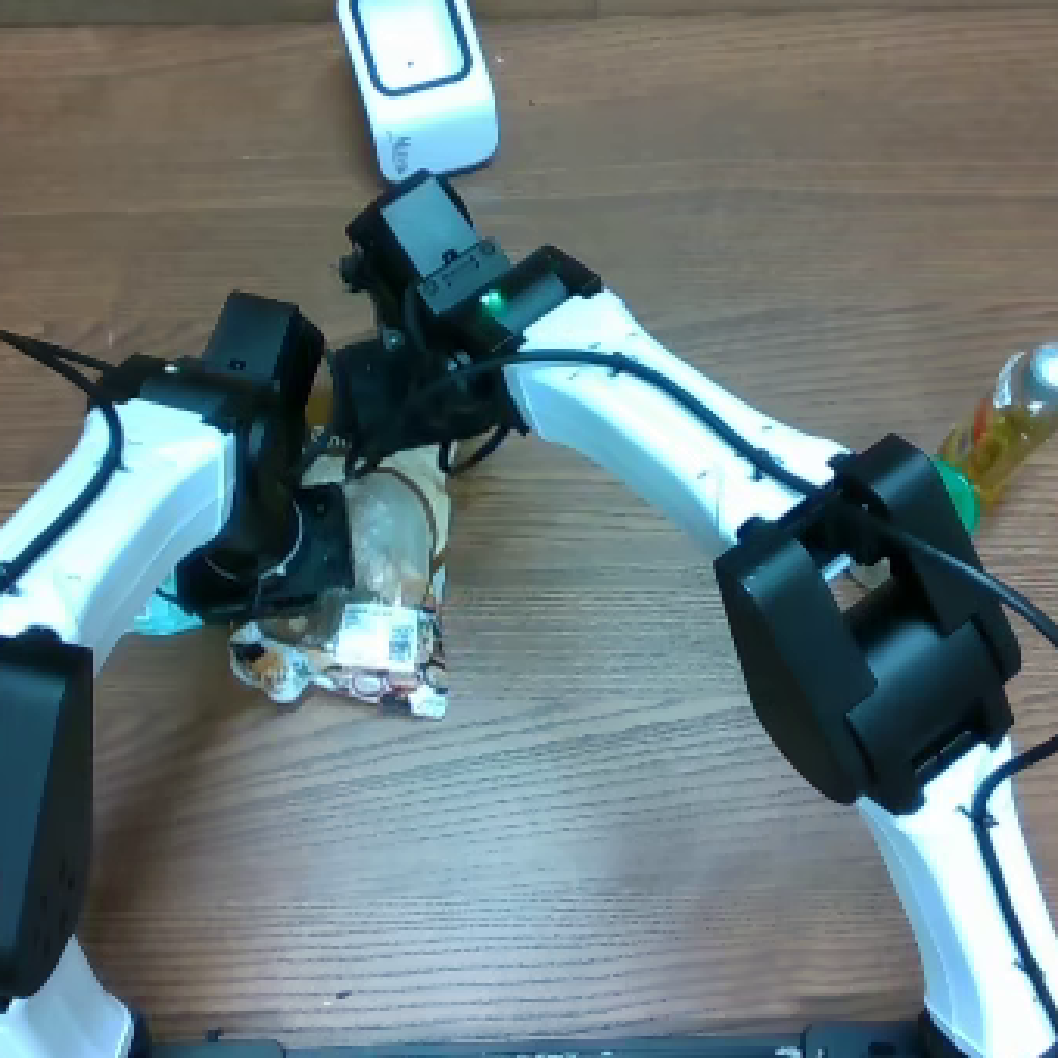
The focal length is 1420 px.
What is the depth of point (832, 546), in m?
0.57
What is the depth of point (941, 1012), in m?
0.69
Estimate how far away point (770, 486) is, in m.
0.55
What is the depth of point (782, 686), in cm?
55.1
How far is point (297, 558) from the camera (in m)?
0.80
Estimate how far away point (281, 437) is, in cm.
67.9
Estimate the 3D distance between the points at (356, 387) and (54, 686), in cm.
41.0
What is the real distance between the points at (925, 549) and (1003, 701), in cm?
8.0
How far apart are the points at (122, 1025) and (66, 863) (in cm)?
22.5
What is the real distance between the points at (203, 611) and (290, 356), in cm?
16.0
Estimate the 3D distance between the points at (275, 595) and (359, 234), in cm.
20.6
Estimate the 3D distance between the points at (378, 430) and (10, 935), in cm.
43.3
